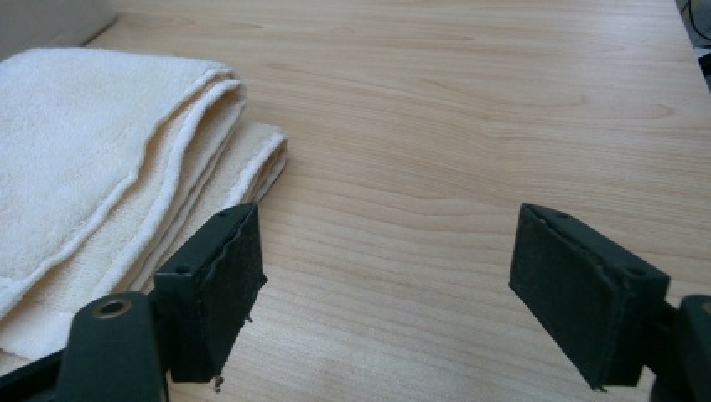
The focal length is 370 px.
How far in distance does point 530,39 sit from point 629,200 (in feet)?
0.480

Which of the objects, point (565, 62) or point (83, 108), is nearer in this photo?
point (83, 108)

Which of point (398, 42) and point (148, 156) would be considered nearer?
point (148, 156)

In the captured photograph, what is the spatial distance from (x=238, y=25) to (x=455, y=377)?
1.043 feet

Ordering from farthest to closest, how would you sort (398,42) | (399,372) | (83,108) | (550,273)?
(398,42), (83,108), (399,372), (550,273)

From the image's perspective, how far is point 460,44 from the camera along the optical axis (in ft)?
0.860

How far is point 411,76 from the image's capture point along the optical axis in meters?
0.243

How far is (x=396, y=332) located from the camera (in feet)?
0.456

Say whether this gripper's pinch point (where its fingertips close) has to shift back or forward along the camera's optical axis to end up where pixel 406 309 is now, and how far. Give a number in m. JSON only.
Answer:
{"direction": "forward", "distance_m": 0.032}

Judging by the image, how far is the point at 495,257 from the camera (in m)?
0.154

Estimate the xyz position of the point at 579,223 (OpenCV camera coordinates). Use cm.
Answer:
(5.0, 0.5, 8.1)

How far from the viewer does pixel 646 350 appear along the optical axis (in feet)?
0.210

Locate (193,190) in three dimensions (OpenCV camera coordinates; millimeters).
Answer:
(-69, -4, 156)

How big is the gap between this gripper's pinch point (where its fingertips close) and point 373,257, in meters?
0.052

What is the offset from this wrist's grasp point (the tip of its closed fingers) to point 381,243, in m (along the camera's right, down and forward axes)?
(0.003, 0.013, 0.052)

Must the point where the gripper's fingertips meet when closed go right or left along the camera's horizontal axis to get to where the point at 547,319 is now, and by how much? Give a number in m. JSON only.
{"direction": "right", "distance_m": 0.035}

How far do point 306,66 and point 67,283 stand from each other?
0.199m

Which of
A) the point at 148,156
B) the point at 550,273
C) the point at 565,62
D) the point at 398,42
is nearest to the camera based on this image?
the point at 550,273

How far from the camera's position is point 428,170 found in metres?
0.189

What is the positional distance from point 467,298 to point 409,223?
4.2cm

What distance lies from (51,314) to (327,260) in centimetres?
10.0

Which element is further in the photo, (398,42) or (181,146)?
(398,42)

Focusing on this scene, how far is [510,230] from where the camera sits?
0.162 metres

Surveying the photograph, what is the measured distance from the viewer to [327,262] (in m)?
0.161

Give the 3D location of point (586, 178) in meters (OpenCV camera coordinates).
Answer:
(0.112, -0.011, 0.175)

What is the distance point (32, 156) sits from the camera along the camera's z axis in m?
0.154

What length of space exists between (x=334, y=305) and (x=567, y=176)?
0.420 feet
